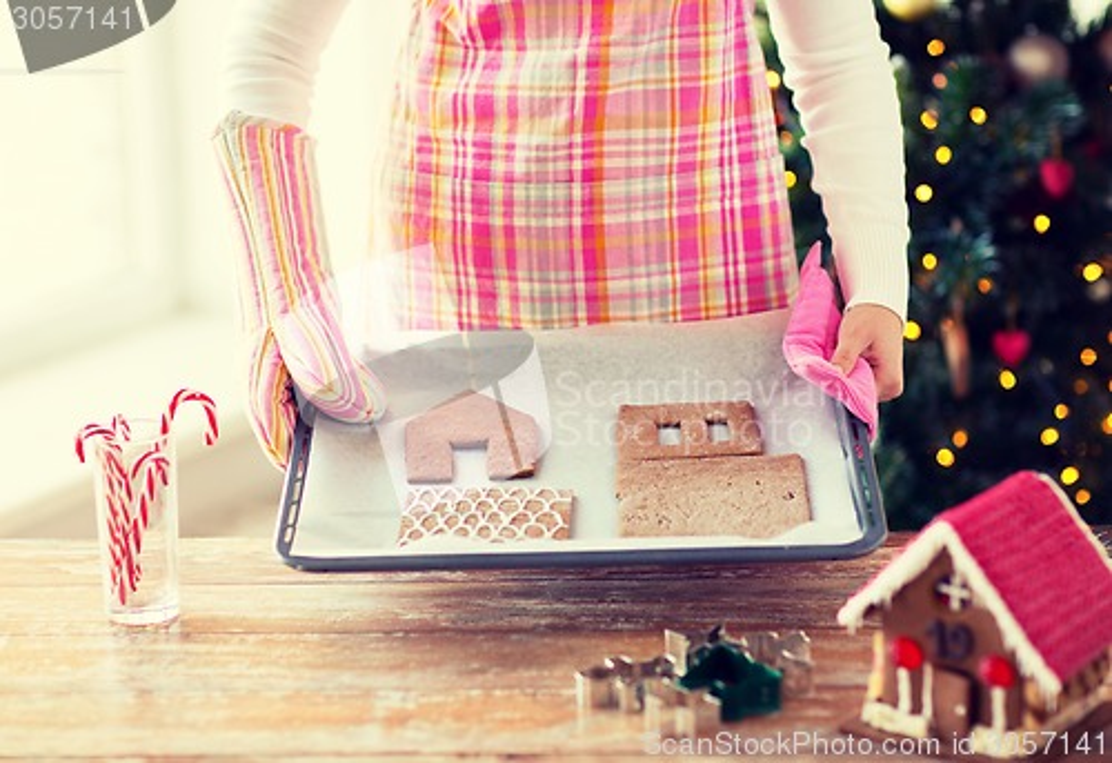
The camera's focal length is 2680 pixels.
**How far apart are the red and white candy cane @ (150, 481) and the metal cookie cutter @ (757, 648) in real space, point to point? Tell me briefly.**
roughly 0.46 m

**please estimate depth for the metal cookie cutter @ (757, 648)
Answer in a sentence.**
It's roughly 1.84 m from the lens.

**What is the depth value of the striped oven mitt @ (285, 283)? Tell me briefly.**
2.05 m, roughly.

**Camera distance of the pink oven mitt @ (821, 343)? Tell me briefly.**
Around 2.11 m.

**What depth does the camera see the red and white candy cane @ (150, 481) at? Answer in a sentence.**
It's 1.94 m away.

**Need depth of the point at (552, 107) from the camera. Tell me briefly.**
Approximately 2.22 m.

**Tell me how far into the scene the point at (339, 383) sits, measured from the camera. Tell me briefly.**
Approximately 2.04 m.

